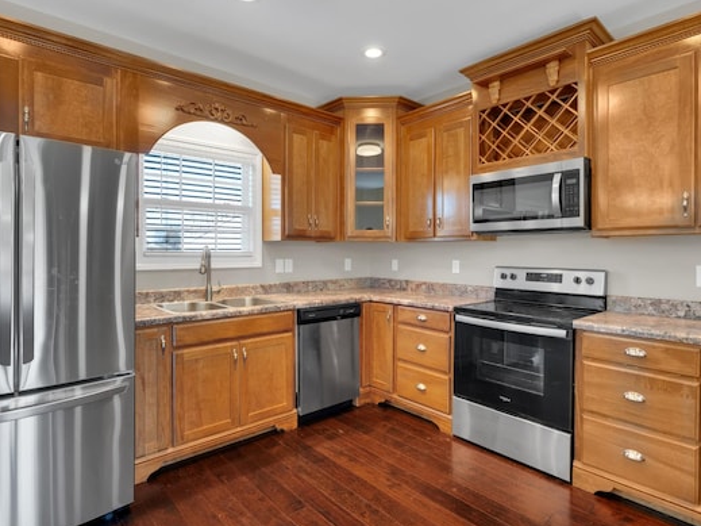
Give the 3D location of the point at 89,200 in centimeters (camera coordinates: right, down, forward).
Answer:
(-121, -29, 188)

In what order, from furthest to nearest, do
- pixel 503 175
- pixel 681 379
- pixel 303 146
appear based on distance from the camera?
pixel 303 146
pixel 503 175
pixel 681 379

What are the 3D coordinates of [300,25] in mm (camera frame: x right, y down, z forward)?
(-320, -1513, 2615)

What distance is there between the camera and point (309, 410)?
10.4 ft

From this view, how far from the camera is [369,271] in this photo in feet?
14.6

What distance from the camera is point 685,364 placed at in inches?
80.9

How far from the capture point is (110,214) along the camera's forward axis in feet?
6.40

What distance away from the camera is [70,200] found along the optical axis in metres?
1.83

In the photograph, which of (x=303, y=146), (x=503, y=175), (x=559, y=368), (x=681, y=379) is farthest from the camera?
(x=303, y=146)

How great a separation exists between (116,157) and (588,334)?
2.65 m

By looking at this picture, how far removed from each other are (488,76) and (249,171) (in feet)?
6.65

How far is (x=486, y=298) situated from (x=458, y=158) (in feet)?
3.79

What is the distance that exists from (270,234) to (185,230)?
0.69 m

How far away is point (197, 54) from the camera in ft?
9.90

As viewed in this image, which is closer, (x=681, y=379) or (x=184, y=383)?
(x=681, y=379)

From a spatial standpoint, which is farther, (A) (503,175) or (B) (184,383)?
(A) (503,175)

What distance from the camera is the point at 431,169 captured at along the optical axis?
3.52 metres

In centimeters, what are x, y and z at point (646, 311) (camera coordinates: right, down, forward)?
(183, 30, 265)

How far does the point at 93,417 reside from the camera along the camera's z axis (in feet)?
6.34

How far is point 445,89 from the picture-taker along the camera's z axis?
12.3ft

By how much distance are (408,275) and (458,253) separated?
59 cm

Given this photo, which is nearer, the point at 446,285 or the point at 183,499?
the point at 183,499

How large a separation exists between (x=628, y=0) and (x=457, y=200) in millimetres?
1556
